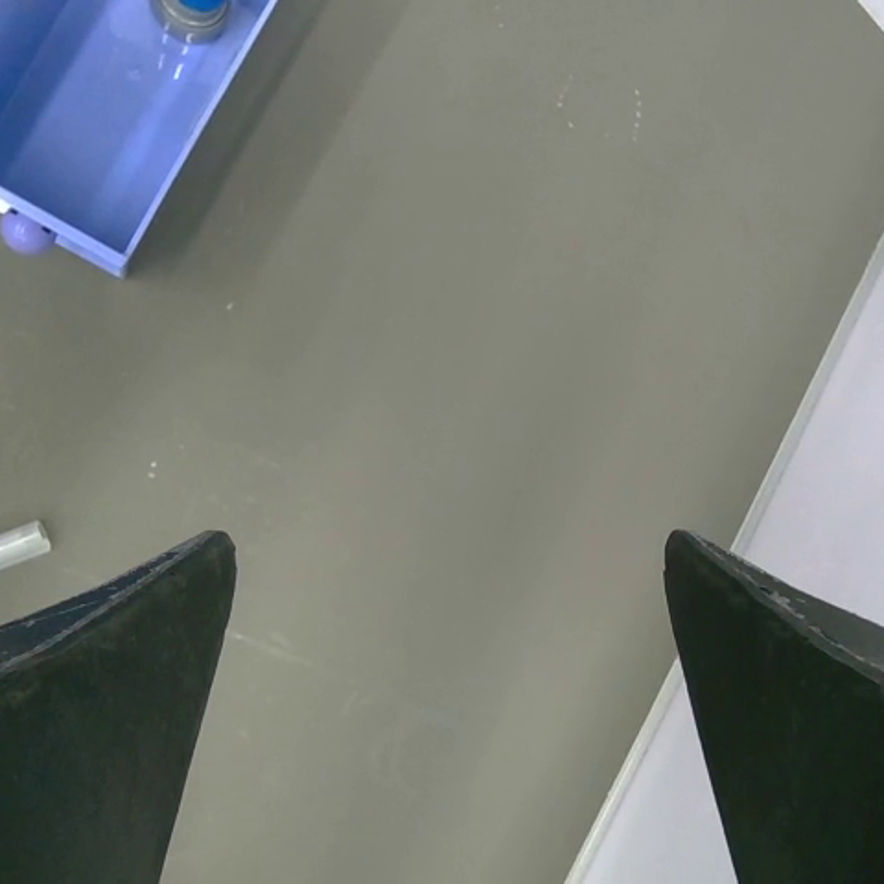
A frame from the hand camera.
Question: How far is the purple-blue bin near (x=67, y=111) from where the fingertips are (mm)?
Answer: It measures 283 millimetres.

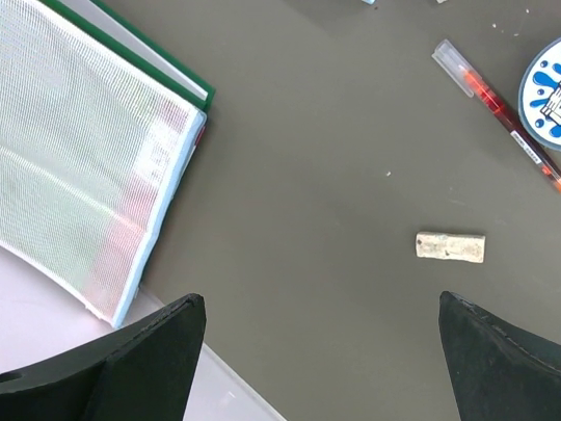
Question: How far is the beige eraser near (x=432, y=244) from where the fingertips are (mm)?
Answer: It measures 213 millimetres.

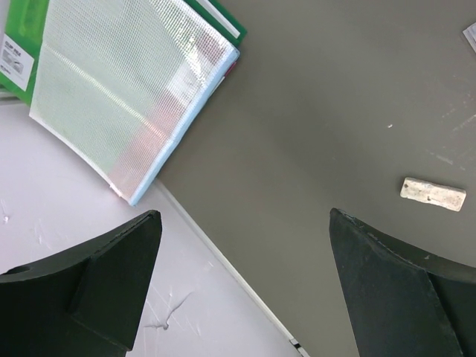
Question: How far is the beige eraser near (x=447, y=197) from where the fingertips are (mm)?
Answer: It measures 243 millimetres.

